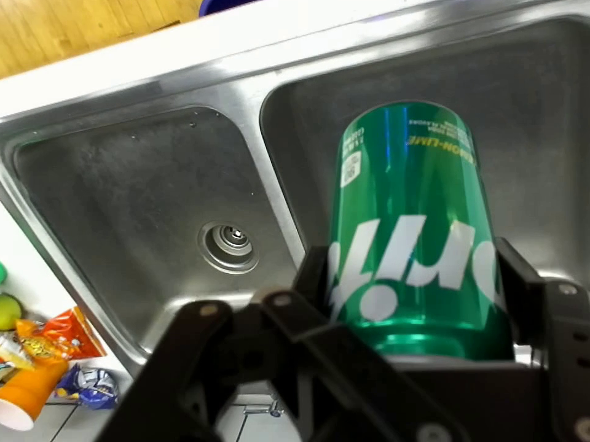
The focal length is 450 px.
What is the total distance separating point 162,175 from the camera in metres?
0.730

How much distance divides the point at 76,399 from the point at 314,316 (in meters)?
0.968

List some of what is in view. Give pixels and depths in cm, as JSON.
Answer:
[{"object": "can", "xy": [412, 214], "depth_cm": 12.5}]

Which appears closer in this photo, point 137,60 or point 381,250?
point 381,250

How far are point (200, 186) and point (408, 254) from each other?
635 mm

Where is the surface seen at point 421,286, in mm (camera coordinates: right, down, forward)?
(32, 17, 111)

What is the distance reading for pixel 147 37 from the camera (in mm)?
507

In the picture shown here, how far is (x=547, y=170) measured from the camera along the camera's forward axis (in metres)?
0.561

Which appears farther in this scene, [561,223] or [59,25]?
[59,25]

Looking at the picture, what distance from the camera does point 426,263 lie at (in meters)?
0.115

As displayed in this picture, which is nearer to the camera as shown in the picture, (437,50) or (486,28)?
(486,28)

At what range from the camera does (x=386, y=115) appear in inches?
6.15

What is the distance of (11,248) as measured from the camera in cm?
77.1

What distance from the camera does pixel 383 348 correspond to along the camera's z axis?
10.7 centimetres

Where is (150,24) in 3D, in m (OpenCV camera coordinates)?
(-0.465, -0.637, 1.486)

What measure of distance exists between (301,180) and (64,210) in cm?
40.4

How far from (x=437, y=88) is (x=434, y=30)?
0.433 ft

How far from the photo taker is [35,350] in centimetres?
83.3
